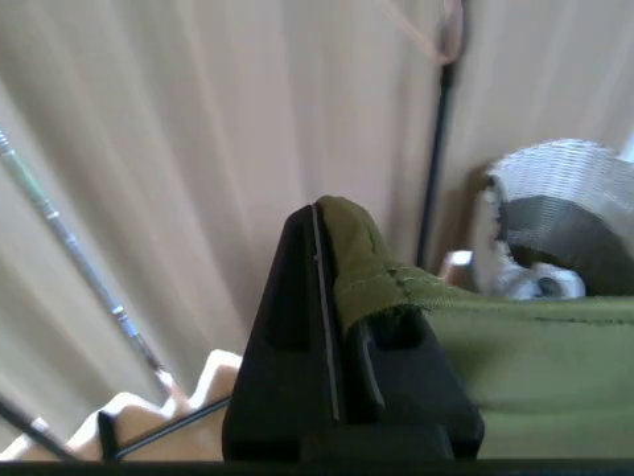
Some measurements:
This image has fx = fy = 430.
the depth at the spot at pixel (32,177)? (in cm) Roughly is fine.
60cm
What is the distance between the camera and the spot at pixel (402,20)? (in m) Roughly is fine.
0.72m
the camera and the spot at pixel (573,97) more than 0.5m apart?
yes
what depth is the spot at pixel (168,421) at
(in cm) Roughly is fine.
104cm
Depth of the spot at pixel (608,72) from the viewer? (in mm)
1004mm
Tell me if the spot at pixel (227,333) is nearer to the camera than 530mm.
no
